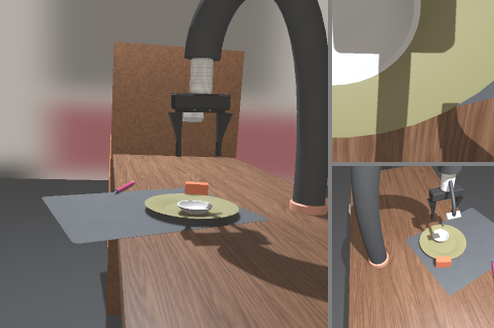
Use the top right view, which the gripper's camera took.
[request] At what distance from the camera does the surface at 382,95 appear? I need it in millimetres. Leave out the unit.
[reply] 242
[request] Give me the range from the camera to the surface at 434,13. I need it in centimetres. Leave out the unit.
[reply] 22.8
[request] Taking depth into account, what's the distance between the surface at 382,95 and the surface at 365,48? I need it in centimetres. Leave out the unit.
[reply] 3.2
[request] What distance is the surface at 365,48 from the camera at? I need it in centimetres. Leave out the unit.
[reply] 22.3
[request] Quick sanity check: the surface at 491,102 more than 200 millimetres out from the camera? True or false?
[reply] true
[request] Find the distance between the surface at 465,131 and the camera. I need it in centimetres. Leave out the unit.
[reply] 28.0
